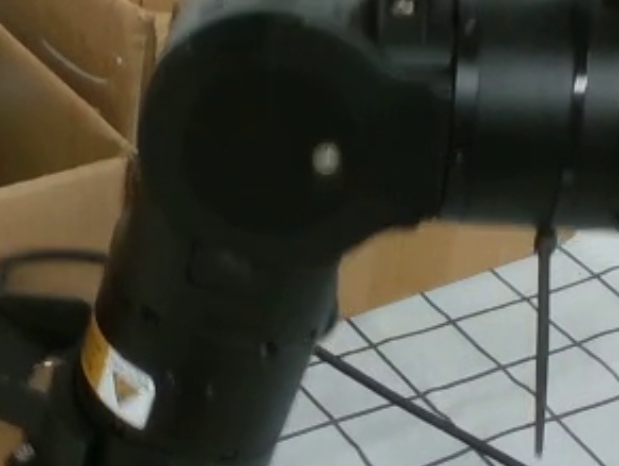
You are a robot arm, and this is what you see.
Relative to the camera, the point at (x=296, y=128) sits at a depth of 0.262 metres.
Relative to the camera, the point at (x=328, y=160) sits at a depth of 0.266 metres.
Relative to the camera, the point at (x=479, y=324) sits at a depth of 0.649 metres.
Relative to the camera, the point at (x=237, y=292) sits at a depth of 0.287 metres.
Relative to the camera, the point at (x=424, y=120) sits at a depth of 0.262 metres.
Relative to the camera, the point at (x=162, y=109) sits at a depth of 0.264 metres.
